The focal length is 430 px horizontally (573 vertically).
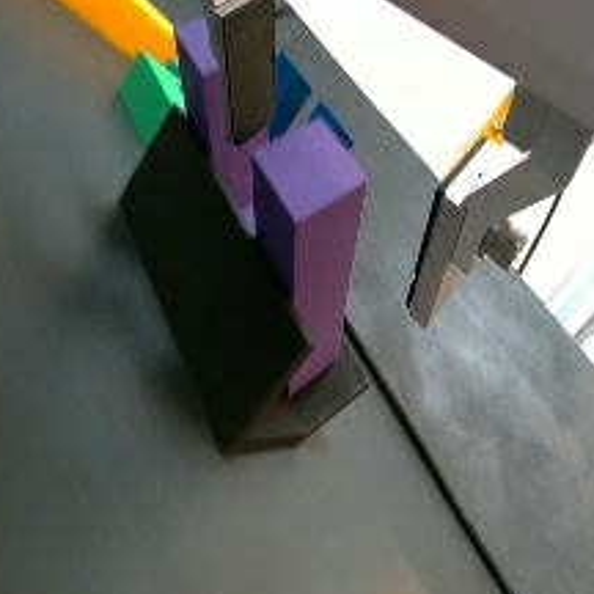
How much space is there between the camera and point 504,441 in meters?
0.362

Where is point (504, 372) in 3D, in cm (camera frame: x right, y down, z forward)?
(19.2, 5.2, 39.4)

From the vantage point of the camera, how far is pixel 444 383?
38.2 cm

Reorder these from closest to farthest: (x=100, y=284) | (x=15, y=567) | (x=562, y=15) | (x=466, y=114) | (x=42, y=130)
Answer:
(x=562, y=15), (x=15, y=567), (x=100, y=284), (x=42, y=130), (x=466, y=114)

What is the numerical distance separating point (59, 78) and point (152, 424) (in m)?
0.191

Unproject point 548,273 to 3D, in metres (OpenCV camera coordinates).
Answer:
(0.330, -0.023, 0.556)

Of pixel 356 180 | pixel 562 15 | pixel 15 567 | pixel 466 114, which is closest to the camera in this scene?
pixel 562 15

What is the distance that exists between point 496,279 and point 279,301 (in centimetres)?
35.8

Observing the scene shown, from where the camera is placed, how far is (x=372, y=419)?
322 millimetres

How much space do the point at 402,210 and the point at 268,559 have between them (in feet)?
1.238

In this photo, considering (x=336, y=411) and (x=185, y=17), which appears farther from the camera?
(x=185, y=17)

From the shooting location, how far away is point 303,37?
0.626m

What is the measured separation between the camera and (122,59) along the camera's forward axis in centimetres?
37.3

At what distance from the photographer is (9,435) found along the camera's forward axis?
4.27 inches

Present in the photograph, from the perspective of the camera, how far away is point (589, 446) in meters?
0.368

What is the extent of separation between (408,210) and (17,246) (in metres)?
0.401

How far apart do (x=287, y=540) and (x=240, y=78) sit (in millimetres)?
128

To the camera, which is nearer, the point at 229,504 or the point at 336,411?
the point at 229,504

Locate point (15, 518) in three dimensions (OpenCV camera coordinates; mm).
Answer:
(-64, 38, 98)

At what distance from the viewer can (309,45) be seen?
61.9cm

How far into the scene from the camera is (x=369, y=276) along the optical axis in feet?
1.407

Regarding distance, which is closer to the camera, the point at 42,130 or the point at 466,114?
the point at 42,130

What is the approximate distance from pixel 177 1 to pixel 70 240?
40.0cm
